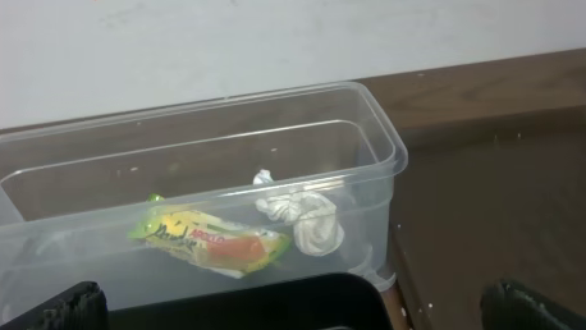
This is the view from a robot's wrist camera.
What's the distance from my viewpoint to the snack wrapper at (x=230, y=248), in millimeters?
That's 263 mm.

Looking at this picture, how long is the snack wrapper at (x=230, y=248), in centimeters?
Approximately 9.0 cm.

